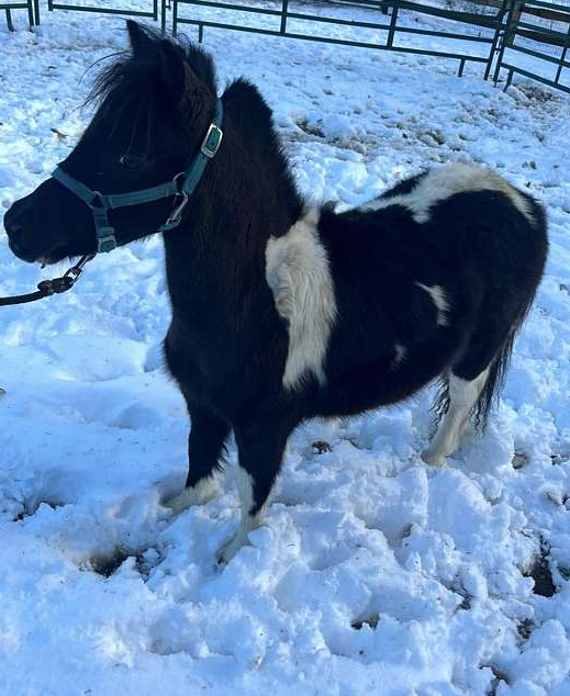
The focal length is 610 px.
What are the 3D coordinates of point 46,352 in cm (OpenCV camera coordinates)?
(-123, 3, 311)

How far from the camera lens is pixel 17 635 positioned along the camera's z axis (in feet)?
5.92

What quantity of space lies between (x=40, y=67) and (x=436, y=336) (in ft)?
22.3

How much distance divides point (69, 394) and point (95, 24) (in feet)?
27.8

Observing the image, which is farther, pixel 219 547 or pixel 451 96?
pixel 451 96

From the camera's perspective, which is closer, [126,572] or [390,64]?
[126,572]

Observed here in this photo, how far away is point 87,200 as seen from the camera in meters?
1.59

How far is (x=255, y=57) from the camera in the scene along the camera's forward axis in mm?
8795

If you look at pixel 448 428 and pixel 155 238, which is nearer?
pixel 448 428

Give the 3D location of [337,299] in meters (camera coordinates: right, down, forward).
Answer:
(0.17, -0.16, 2.00)

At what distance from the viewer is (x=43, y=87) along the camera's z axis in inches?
254

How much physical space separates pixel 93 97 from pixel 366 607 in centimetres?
181

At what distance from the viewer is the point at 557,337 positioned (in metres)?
3.67

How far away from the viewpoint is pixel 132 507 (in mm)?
2348

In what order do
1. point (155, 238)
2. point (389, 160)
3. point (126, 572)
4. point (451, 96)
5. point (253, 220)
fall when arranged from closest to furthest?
point (253, 220) → point (126, 572) → point (155, 238) → point (389, 160) → point (451, 96)

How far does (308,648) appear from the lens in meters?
1.89

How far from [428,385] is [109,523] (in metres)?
1.47

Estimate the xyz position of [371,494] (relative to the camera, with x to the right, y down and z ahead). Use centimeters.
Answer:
(36, 60, 252)

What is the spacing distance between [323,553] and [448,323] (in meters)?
0.97

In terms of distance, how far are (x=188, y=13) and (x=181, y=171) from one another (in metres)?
11.3

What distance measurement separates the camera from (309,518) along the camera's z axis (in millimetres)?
2372

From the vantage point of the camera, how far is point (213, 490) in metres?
2.42

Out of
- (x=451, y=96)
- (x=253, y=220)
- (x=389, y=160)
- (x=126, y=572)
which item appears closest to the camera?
(x=253, y=220)
